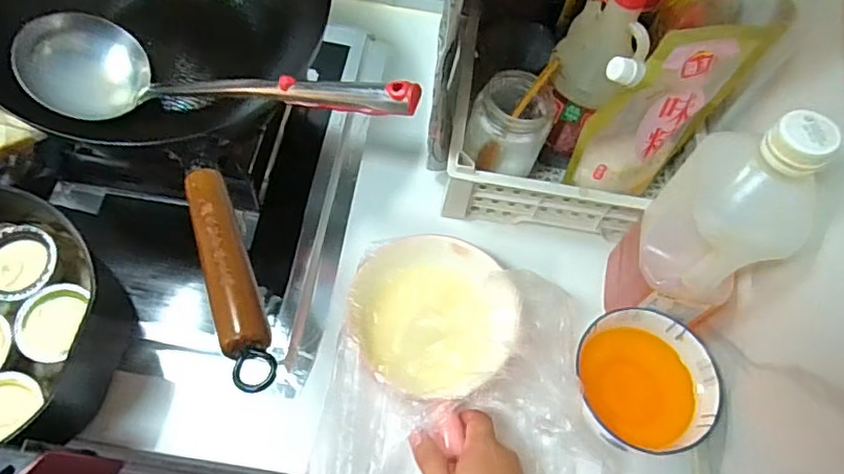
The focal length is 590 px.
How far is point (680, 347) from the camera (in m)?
0.49
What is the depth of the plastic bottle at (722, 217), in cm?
47.7
